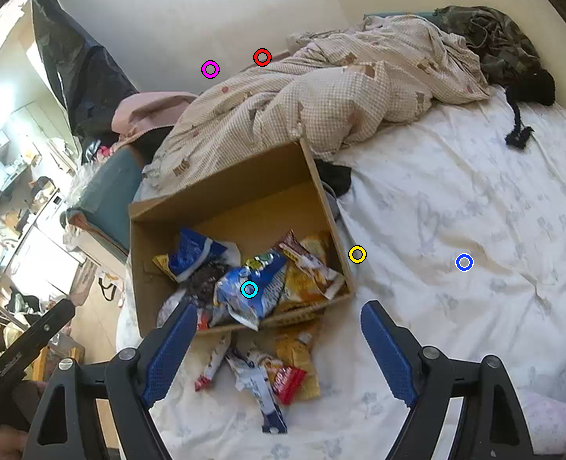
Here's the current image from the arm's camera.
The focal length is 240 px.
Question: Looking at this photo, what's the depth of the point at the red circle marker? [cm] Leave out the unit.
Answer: 134.0

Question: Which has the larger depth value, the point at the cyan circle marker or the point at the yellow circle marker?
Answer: point at the yellow circle marker

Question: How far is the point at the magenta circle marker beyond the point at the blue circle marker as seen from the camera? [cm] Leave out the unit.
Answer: 110.0

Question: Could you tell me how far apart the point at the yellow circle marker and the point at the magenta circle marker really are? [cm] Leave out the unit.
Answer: 162.6

